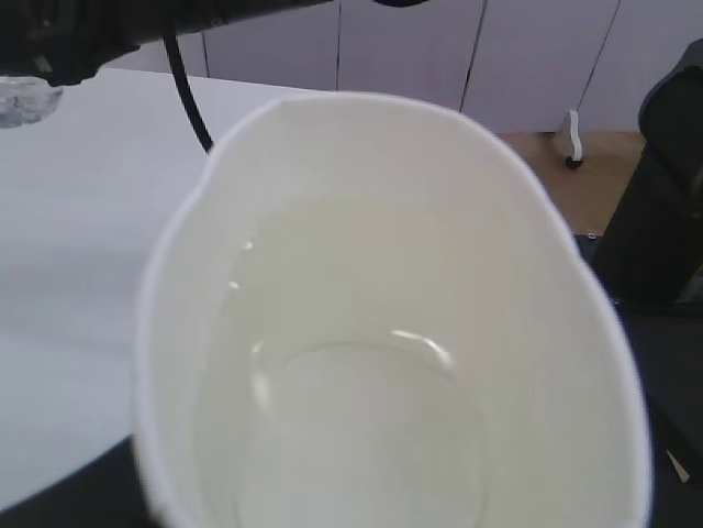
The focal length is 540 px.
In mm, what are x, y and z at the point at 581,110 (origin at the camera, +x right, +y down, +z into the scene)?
(872, -514, 2066)

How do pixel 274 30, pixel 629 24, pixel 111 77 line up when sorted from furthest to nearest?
pixel 629 24 → pixel 274 30 → pixel 111 77

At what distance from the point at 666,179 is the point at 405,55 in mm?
1500

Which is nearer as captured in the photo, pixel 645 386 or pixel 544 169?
pixel 645 386

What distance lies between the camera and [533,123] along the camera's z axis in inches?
81.85

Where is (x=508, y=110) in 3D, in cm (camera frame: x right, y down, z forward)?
(57.7, -50.0, 200.6)

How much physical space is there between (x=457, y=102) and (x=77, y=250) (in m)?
1.672

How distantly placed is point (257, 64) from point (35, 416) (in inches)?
56.64

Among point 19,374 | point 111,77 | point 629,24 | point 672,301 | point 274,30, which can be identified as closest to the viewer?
point 19,374

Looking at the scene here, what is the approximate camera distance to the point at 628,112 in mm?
2120

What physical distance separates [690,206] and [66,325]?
0.431 metres

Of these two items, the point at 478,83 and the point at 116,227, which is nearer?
the point at 116,227

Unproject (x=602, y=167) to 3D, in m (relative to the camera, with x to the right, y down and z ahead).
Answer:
(0.952, -0.297, 2.068)

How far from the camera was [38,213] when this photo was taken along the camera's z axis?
478mm

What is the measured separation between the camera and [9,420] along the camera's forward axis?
0.341 m

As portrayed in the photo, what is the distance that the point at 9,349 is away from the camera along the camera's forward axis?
0.378 meters

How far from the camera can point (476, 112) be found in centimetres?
198.4

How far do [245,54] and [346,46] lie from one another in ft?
1.022

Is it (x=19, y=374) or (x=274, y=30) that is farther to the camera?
(x=274, y=30)

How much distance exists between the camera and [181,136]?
574mm

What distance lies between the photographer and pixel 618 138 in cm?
221.5

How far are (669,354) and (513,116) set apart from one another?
1762 millimetres

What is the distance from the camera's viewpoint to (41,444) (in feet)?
1.087
